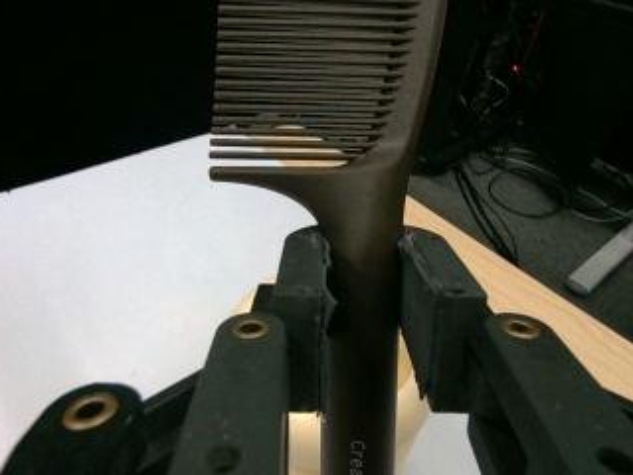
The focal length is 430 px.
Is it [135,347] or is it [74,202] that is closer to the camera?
[135,347]

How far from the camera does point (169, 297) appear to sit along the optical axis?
0.330 metres

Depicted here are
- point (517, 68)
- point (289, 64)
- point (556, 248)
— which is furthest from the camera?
point (517, 68)

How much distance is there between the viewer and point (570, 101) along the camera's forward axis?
149.5cm

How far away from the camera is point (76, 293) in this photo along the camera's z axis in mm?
326

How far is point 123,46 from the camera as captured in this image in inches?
22.31

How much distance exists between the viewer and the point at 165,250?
367 millimetres

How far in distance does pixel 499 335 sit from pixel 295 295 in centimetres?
3.4

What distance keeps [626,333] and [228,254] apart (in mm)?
1255

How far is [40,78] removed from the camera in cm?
52.9

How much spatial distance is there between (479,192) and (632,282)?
1.889 feet

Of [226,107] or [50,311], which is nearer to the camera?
[226,107]

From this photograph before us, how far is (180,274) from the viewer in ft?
1.144

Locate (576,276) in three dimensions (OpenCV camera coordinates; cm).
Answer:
(78.3, 11.6, 127.0)

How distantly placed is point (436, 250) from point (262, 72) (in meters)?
0.055

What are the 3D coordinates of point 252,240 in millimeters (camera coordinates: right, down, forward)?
(-57, 3, 384)

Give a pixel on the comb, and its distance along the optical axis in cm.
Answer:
[343,119], 9.7 cm

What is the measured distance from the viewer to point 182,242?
37.7 centimetres
